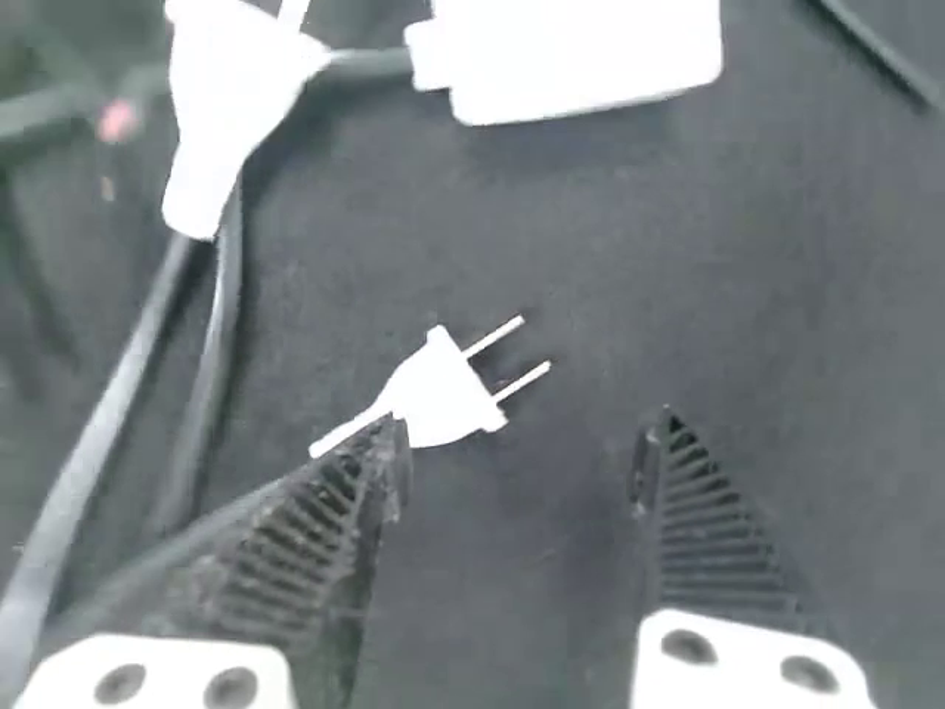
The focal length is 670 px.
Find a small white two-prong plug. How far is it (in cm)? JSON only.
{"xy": [445, 392], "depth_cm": 15.1}
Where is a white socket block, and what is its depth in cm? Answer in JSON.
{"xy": [567, 59], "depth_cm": 12.8}
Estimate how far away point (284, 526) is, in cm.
9.5
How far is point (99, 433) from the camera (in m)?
0.137
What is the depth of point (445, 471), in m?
0.154
